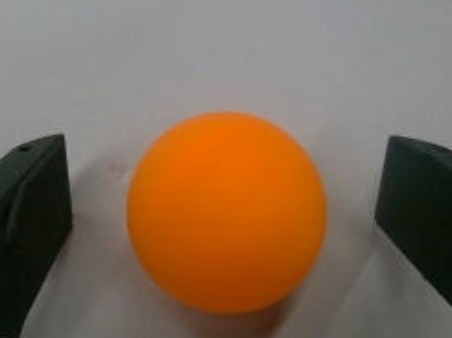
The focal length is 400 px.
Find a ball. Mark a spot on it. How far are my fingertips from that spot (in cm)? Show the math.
Where the fingertips would meet: pixel (218, 160), depth ≈ 11.2 cm
Ball: pixel (227, 211), depth ≈ 6.9 cm
Ahead = object depth - fingertip depth = 6.9 - 11.2 = -4.3 cm
Right of the fingertips ≈ -0.2 cm
Down from the fingertips ≈ 0.8 cm
Straight-line distance = √(ahead² + right² + down²) = √((-4.3)² + (-0.2)² + 0.8²) = 4.4 cm
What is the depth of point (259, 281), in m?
0.071
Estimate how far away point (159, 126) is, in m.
0.115
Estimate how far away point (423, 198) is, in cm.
7.8
